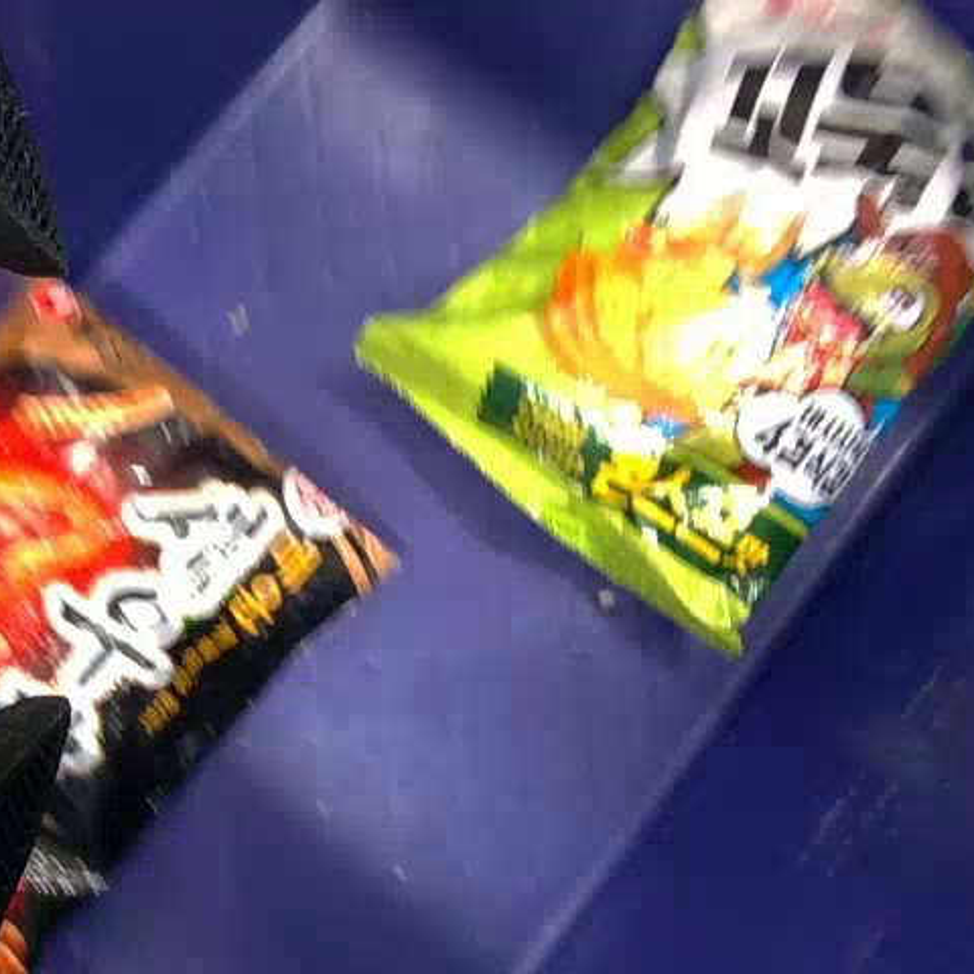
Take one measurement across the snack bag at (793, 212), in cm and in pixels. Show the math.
Real span ~ 23.1 cm
Edges: (530, 514), (947, 37)
Span in the image = sqrt((947 - 530)**2 + (514 - 37)**2) = 634 px
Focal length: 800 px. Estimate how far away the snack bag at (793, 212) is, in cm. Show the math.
Depth = focal length * real span / span in the image = 800 * 23.1 / 634 = 29.1 cm
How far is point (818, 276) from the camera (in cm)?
27.7
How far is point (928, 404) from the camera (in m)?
0.318
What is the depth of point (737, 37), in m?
0.303
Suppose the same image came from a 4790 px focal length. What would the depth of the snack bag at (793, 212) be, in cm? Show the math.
Depth = focal length * real span / span in the image = 4790 * 23.1 / 634 = 174.5 cm
